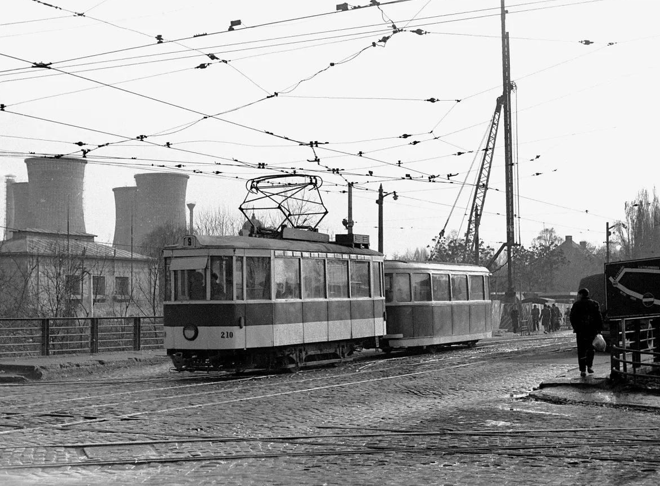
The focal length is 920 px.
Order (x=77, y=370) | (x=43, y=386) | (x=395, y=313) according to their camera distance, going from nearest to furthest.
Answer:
(x=43, y=386) → (x=77, y=370) → (x=395, y=313)

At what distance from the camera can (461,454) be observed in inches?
351

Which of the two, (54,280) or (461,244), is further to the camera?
(461,244)

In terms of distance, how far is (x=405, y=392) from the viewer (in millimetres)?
15194

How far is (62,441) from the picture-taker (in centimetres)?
1007

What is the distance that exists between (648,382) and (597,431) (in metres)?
5.87

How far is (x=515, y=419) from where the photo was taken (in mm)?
11384

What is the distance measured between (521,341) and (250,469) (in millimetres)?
26650

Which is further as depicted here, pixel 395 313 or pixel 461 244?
pixel 461 244

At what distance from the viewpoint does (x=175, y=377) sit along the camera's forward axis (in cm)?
1939

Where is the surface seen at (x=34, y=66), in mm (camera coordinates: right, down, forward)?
(-5841, -3496, 18258)

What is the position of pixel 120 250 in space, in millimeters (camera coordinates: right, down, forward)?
(-15494, 560, 68226)

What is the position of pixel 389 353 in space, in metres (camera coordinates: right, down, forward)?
(1.76, 3.27, 27.32)

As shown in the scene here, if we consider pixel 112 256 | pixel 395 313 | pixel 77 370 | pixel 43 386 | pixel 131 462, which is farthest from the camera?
pixel 112 256

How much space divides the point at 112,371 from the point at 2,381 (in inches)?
125

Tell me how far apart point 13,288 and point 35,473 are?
3837 centimetres

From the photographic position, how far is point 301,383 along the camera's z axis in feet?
55.9

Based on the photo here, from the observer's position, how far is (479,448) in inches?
364

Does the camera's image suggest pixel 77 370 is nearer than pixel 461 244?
Yes

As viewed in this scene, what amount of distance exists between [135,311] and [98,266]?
3916 mm

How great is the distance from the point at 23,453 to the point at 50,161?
7324 centimetres

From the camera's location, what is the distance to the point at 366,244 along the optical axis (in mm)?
24118

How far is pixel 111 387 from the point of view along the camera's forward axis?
16.8m
